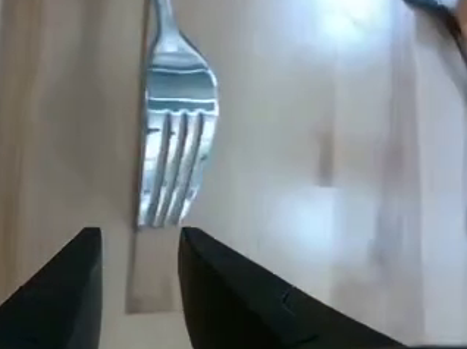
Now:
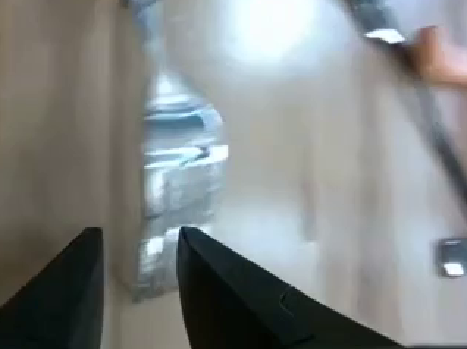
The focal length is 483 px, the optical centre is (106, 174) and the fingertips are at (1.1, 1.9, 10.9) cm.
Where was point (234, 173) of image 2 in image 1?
[250, 121]
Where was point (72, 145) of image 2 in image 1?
[98, 90]
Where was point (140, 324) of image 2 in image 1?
[154, 243]
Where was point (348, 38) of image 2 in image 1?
[388, 1]
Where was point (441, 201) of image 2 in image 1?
out of view
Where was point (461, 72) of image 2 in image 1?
out of view
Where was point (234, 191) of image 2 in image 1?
[249, 137]
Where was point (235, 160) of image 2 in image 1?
[252, 110]
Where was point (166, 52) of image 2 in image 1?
[172, 15]
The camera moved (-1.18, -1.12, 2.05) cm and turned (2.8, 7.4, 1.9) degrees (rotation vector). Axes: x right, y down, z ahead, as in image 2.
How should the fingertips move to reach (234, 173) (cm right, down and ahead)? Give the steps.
Match in image 1: (250, 121)
Lens distortion: small
With the camera's turn undone = (250, 121) rotated by (-2.8, -7.4, -1.9) degrees = (182, 142)
Parallax in x = 182 − 234 = -52 px
Pixels from centre = 182 − 106 = 76 px
Depth = (focal length × move right − pixels from centre × move ahead) / parallax = (483 × (-1.18) − 76 × 2.05) / (-52) = (-569.94 − 155.8) / (-52) = -725.74 / (-52) = 14.0 cm
Right of the camera = (x − centre x) × depth / focal length = (234 − 106) × 14.0 / 483 = 3.7 cm
Down from the camera = (y − centre y) × depth / focal length = (173 − 174) × 14.0 / 483 = 0.0 cm
Offset = (right, down, depth) − fingertips = (3.7, 0.0, 14.0) − (1.1, 1.9, 10.9) = (2.6, -1.9, 3.1) cm
Is that point where the fingertips would close? no
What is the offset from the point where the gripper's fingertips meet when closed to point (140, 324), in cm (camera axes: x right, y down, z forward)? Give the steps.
Match in image 1: (154, 243)
Lens distortion: small
With the camera's turn undone = (154, 243) rotated by (-2.8, -7.4, -1.9) degrees = (94, 266)
Parallax in y = 266 − 324 = -58 px
Pixels from centre = 266 − 174 = 92 px
Depth = (focal length × move down − pixels from centre × move ahead) / parallax = (483 × (-1.12) − 92 × 2.05) / (-58) = (-540.96 − 188.6) / (-58) = -729.56 / (-58) = 12.6 cm
Right of the camera = (x − centre x) × depth / focal length = (140 − 106) × 12.6 / 483 = 0.9 cm
Down from the camera = (y − centre y) × depth / focal length = (324 − 174) × 12.6 / 483 = 3.9 cm
Offset = (right, down, depth) − fingertips = (0.9, 3.9, 12.6) − (1.1, 1.9, 10.9) = (-0.2, 2.0, 1.7) cm
Is that point where the fingertips would close? no
